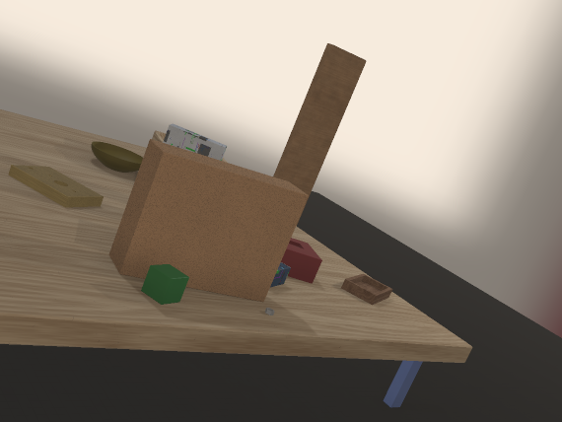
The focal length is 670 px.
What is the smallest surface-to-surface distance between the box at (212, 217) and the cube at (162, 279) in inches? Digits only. 0.7
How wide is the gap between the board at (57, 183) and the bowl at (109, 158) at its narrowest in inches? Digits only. 6.9
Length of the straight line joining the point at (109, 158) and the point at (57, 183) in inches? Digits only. 9.0
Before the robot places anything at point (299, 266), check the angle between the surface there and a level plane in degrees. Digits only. 90
